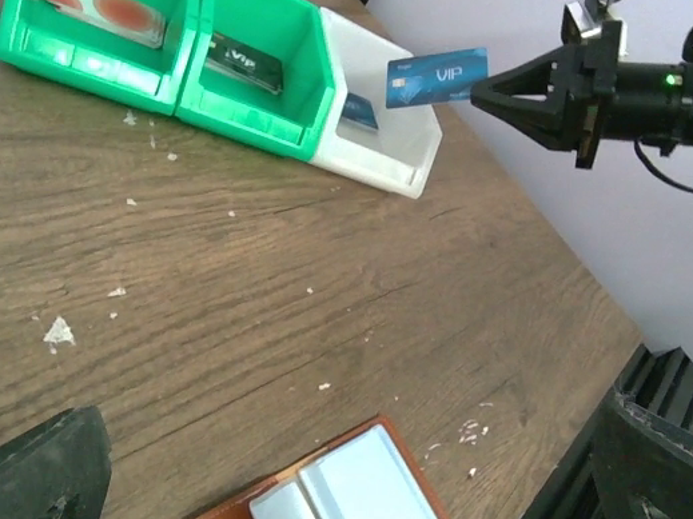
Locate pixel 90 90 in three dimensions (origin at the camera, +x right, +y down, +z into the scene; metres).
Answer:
(-0.189, -0.125, 0.381)

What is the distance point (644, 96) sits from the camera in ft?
1.166

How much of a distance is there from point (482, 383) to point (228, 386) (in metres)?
0.228

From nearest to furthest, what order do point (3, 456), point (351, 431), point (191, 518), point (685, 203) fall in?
point (3, 456), point (191, 518), point (351, 431), point (685, 203)

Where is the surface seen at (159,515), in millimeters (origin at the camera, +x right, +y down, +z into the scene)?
(-94, 129, 264)

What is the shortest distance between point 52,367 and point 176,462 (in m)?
0.083

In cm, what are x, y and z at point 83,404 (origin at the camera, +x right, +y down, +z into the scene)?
(-13.8, 7.6, 27.4)

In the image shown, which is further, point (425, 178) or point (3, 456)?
point (425, 178)

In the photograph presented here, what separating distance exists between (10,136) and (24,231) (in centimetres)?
7.8

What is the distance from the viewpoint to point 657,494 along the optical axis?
0.077 metres

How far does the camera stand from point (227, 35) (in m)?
0.531

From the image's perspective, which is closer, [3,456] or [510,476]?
[3,456]

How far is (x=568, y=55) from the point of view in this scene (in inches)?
14.97

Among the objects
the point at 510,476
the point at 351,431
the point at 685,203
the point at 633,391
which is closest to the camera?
the point at 351,431

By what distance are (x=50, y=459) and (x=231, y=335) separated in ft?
0.889

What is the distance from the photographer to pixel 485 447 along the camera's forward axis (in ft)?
1.344

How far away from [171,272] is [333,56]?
257 millimetres

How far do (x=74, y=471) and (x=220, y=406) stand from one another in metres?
0.238

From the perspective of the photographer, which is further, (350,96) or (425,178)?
(350,96)

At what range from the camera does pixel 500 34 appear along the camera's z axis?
0.750 metres

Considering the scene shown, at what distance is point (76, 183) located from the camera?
350mm

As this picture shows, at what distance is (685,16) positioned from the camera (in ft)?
1.987

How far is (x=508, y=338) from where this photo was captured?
0.508 meters
